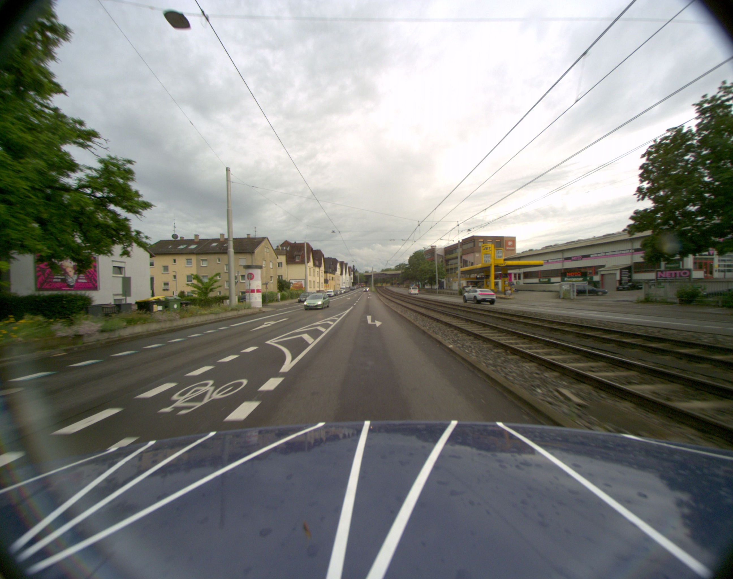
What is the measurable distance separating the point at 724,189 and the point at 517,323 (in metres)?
13.7

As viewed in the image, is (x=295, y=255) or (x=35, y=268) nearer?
(x=35, y=268)

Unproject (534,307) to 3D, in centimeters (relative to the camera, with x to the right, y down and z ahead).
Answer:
(1490, 135, 2309)

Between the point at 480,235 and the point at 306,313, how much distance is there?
230 feet

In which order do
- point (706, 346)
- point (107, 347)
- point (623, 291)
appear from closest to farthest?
point (706, 346)
point (107, 347)
point (623, 291)

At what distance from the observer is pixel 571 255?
5673cm

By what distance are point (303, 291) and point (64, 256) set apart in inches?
1803

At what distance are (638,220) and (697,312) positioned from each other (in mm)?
7843

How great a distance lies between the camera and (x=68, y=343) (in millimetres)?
8270

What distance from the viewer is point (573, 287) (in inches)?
1152

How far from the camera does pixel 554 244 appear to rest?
6867cm

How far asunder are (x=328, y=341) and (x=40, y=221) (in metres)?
13.7

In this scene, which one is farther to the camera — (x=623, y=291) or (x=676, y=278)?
(x=623, y=291)

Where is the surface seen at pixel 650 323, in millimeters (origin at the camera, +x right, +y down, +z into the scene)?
(13295, 1479, 12124)

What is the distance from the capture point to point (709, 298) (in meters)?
22.2

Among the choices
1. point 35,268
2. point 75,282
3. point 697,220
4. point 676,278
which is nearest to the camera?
point 697,220

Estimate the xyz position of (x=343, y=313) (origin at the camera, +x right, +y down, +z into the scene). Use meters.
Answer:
(-1.79, 1.58, 18.97)

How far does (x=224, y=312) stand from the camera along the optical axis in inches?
679

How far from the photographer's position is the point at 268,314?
20.6 meters

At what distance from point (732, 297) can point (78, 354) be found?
36357mm

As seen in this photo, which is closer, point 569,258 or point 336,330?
point 336,330

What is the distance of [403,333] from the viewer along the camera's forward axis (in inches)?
388

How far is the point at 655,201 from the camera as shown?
15498 millimetres
